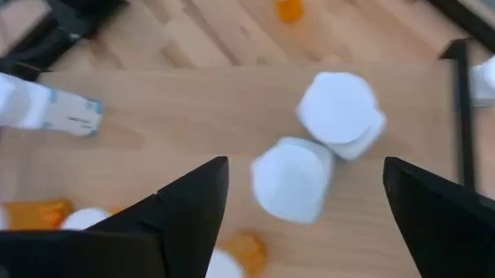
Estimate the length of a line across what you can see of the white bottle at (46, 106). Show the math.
Physical size ≈ 3.4 cm
Edges: (44, 128), (49, 87)
Size in pixels = sqrt((49 - 44)^2 + (128 - 87)^2) = 41 px
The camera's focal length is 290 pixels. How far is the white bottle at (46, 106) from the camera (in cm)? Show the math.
Depth = focal length * physical size / size in pixels = 290 * 3.4 / 41 = 24.0 cm
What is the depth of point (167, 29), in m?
0.468
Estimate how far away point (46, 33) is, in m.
0.515
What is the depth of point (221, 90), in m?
0.263
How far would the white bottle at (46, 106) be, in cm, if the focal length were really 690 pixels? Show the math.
Depth = focal length * physical size / size in pixels = 690 * 3.4 / 41 = 57.2 cm
